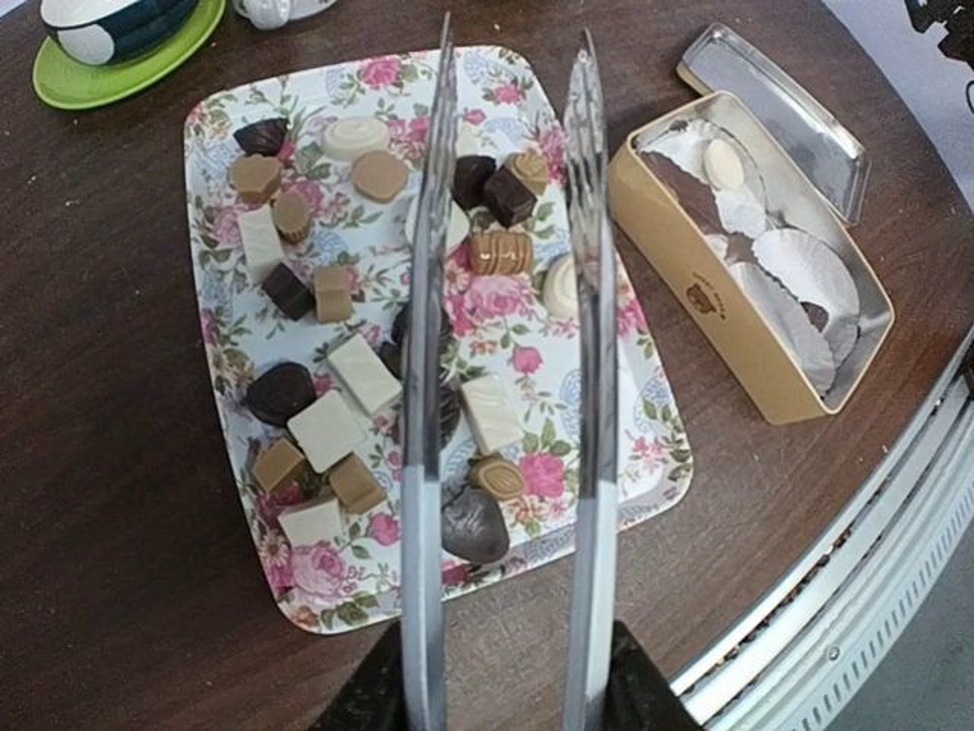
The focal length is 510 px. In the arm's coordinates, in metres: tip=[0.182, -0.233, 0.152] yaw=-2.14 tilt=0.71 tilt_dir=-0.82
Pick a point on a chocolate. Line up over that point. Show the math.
Chocolate: pixel (282, 285)
Where the gripper would land: (441, 569)
Error right in the picture ≈ -0.080 m
Error up in the picture ≈ 0.122 m
Picture right, in the arm's axes = (cos(yaw), sin(yaw)) = (cos(-2.14), sin(-2.14)) = (-0.539, -0.842)
Picture up, in the arm's axes = (-sin(yaw), cos(yaw)) = (0.842, -0.539)
Move = error right × picture right + error up × picture up = -0.080 × (-0.539, -0.842) + 0.122 × (0.842, -0.539) = (0.146, 0.002) m
Goal = tip + move = (0.182, -0.233) + (0.146, 0.002) = (0.328, -0.231) m
Length of the move = √(0.146² + 0.002²) = 0.146 m
Lined up already (within 0.02 m)? 0.146 ≥ 0.02, so no
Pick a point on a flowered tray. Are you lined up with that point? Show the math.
Flowered tray: pixel (329, 587)
Where the gripper would land: (441, 569)
Error right in the picture ≈ -0.052 m
Error up in the picture ≈ -0.010 m
Picture right, in the arm's axes = (cos(yaw), sin(yaw)) = (cos(-2.14), sin(-2.14)) = (-0.539, -0.842)
Picture up, in the arm's axes = (-sin(yaw), cos(yaw)) = (0.842, -0.539)
Move = error right × picture right + error up × picture up = -0.052 × (-0.539, -0.842) + (-0.010) × (0.842, -0.539) = (0.020, 0.049) m
Goal = tip + move = (0.182, -0.233) + (0.020, 0.049) = (0.202, -0.184) m
Length of the move = √(0.020² + 0.049²) = 0.053 m
Lined up (within 0.02 m)? 0.053 ≥ 0.02, so no
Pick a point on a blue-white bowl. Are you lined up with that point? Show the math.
Blue-white bowl: pixel (124, 37)
Where the gripper would land: (441, 569)
Error right in the picture ≈ -0.214 m
Error up in the picture ≈ 0.274 m
Picture right, in the arm's axes = (cos(yaw), sin(yaw)) = (cos(-2.14), sin(-2.14)) = (-0.539, -0.842)
Picture up, in the arm's axes = (-sin(yaw), cos(yaw)) = (0.842, -0.539)
Move = error right × picture right + error up × picture up = -0.214 × (-0.539, -0.842) + 0.274 × (0.842, -0.539) = (0.346, 0.033) m
Goal = tip + move = (0.182, -0.233) + (0.346, 0.033) = (0.528, -0.200) m
Length of the move = √(0.346² + 0.033²) = 0.348 m
Lined up (within 0.02 m)? 0.348 ≥ 0.02, so no
